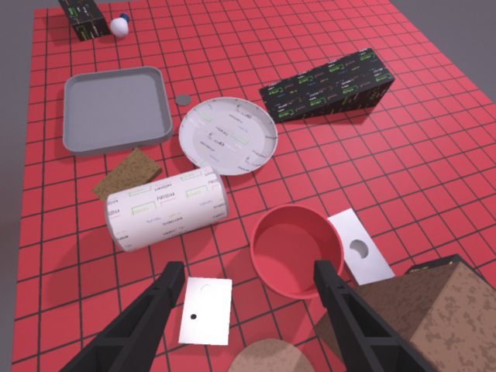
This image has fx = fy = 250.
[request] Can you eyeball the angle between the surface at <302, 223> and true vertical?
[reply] Roughly 12 degrees.
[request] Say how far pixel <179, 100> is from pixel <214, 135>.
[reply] Roughly 0.091 meters.
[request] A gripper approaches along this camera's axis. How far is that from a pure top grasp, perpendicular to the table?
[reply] Roughly 28 degrees.
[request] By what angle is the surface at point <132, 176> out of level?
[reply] Roughly 9 degrees.
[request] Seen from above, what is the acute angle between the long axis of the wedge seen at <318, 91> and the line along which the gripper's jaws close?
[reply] Roughly 16 degrees.
